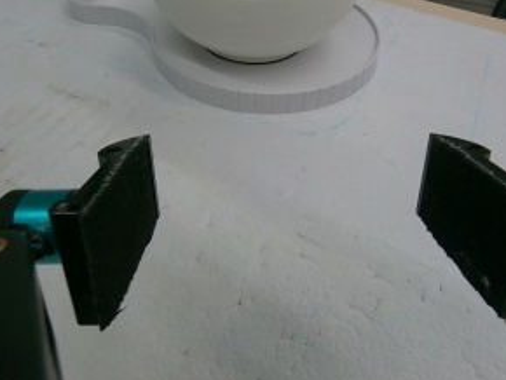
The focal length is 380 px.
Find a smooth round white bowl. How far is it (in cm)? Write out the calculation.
Position in the image: (253, 28)
Opposite edges: (166, 16), (342, 16)
Apparent span = 342 - 166 = 176 px
Real span ≈ 10.1 cm
Distance = focal length × real span / apparent span = 380 × 10.1 / 176 = 21.8 cm
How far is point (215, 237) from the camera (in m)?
0.176
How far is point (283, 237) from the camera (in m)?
0.177
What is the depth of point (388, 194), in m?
0.196
